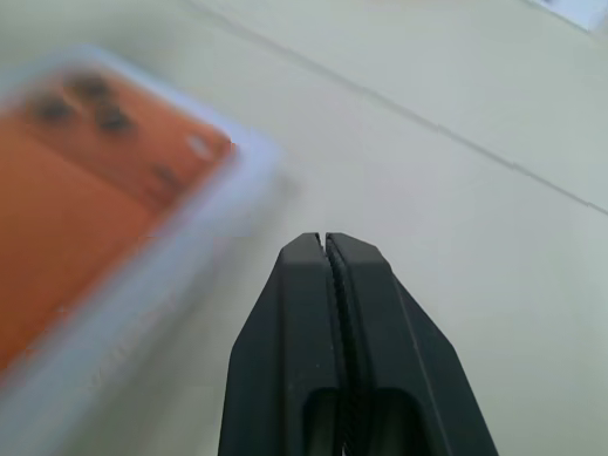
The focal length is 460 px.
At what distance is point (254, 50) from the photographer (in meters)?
0.280

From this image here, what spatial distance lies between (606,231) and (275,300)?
244 mm

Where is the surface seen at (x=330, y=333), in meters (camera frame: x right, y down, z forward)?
(0.004, 0.015, 0.066)

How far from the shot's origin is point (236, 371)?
63 millimetres

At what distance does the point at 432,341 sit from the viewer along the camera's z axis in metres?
0.067

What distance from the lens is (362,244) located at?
3.42 inches

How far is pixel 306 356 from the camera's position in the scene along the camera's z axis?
0.203ft

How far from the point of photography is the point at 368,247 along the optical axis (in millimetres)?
84

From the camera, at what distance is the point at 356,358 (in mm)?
63

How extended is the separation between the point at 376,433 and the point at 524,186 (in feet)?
0.763

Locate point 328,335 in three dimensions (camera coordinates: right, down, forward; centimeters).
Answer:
(0.3, 1.5, 6.5)

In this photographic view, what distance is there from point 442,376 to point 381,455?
0.013 meters

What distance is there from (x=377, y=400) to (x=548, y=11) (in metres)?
0.452

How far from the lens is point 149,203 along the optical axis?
15.1 centimetres

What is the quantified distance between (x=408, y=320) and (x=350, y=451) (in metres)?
0.021

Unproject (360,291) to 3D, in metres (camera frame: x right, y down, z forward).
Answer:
(0.008, 0.010, 0.071)

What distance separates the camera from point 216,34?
0.924 feet
